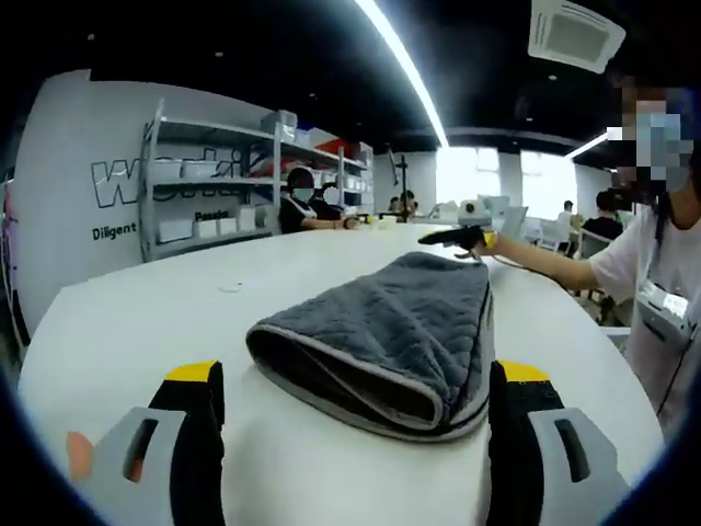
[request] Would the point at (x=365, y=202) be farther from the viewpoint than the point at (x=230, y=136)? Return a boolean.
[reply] True
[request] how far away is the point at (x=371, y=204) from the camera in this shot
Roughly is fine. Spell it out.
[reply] Five hundred ten centimetres.
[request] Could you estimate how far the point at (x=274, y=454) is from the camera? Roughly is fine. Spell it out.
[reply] Nine centimetres.
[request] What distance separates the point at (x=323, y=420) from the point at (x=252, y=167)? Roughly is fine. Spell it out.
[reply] Three hundred twenty-five centimetres.
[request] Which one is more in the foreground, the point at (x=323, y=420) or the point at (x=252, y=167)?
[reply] The point at (x=323, y=420).
